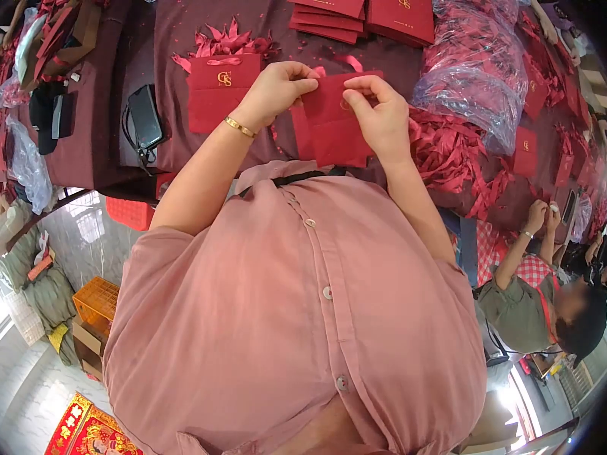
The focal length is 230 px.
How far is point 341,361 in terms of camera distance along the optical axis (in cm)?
14.1

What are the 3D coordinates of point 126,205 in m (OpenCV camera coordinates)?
(-0.821, -0.105, 0.847)

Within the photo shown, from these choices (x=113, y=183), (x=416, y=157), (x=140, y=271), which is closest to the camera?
(x=140, y=271)

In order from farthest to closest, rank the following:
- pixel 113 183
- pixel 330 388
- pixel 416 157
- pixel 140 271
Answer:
pixel 113 183
pixel 416 157
pixel 140 271
pixel 330 388

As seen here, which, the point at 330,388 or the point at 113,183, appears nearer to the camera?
the point at 330,388

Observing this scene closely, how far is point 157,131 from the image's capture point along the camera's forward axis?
1.410 feet

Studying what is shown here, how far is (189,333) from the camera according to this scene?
14.9 centimetres

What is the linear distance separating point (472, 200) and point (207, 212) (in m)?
0.63

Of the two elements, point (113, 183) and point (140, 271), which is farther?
point (113, 183)

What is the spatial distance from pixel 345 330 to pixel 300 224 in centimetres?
10.7

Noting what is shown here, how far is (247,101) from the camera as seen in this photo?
9.55 inches

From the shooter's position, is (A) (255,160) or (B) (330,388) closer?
(B) (330,388)

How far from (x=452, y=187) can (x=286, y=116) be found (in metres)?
0.41

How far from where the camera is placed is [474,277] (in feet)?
2.48

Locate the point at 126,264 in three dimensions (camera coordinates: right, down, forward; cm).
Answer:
(-21.2, 4.5, 21.8)

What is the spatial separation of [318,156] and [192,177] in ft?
0.61

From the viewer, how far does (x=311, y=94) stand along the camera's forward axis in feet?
0.96

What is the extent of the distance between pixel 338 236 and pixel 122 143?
0.61 meters

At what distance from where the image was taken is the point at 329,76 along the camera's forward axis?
11.31 inches

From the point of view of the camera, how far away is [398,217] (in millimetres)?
282

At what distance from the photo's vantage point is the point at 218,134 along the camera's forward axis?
0.25 meters

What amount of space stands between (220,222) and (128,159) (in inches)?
18.47

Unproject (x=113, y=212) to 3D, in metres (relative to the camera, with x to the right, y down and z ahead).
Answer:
(-0.941, -0.076, 0.871)
